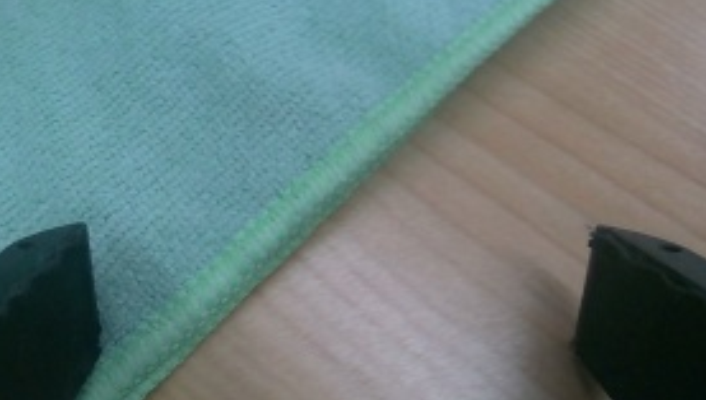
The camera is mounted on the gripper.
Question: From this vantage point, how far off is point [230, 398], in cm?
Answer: 9.3 cm

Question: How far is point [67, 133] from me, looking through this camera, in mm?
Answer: 93 mm

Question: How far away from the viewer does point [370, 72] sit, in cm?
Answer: 11.7 cm

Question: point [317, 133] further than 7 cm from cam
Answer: Yes

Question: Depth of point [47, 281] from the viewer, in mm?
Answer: 66 mm

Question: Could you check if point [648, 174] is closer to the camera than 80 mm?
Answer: No

